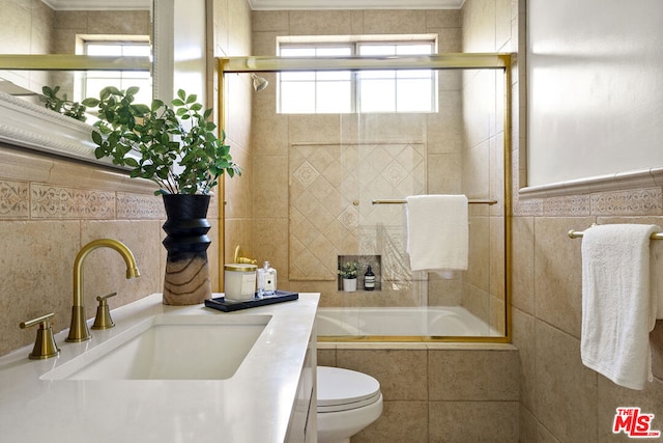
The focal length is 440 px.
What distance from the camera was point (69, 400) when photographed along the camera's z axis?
539 millimetres

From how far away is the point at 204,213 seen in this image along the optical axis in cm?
121

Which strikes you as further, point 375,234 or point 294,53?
point 294,53

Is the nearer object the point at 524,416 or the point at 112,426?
the point at 112,426

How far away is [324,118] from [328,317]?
1.39 metres

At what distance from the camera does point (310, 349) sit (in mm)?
1023

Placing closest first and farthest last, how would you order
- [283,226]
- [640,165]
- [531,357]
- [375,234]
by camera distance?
[640,165], [531,357], [375,234], [283,226]

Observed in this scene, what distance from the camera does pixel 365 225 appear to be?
2328 millimetres

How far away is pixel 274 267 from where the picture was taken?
295cm

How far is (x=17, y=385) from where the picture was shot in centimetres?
59

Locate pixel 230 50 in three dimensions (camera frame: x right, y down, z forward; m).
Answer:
(-0.56, -0.94, 2.43)

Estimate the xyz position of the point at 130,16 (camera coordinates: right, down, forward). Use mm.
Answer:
(-543, -553, 1189)

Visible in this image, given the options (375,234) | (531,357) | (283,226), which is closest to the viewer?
(531,357)

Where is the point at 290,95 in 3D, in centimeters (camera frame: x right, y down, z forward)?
(-28, -86, 301)

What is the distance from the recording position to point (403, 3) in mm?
3143

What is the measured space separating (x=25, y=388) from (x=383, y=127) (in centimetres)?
198

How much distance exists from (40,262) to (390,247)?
1670 mm

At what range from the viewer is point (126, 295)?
3.89 feet

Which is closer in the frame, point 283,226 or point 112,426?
point 112,426

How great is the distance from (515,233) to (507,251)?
11 cm

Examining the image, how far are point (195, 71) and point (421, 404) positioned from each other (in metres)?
1.80

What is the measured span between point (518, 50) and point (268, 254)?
188 cm

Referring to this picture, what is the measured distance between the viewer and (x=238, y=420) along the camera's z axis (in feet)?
1.58
